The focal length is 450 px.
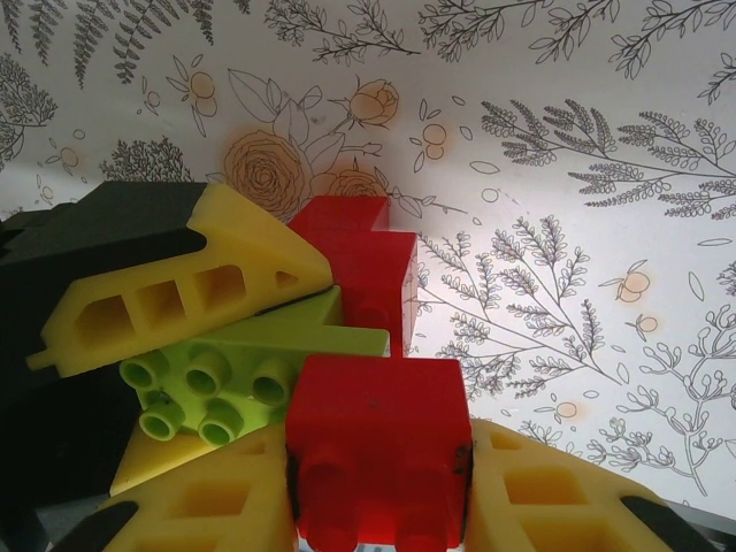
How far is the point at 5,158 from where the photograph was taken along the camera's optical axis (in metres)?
0.22

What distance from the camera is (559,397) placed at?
209mm

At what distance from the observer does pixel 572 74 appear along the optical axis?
155mm

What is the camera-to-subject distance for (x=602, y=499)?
63 mm

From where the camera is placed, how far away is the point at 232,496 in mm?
64

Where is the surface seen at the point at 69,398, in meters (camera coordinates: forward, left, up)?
(0.130, 0.089, -0.036)

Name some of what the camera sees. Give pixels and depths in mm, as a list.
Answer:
- red plastic brick [362, 259]: 132 mm

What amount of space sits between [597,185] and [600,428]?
11.7cm

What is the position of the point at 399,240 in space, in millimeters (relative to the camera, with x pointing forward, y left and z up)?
(143, -9, 11)

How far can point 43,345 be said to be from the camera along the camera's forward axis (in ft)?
0.28

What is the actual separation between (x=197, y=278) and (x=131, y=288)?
0.042 feet

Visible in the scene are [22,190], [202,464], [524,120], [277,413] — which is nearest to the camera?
[202,464]

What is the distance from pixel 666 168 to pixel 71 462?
0.684 ft

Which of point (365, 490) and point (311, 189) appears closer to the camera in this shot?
point (365, 490)

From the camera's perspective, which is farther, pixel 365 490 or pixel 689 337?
pixel 689 337

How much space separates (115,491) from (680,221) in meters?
0.20

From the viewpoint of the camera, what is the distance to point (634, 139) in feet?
0.52

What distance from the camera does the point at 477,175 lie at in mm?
176
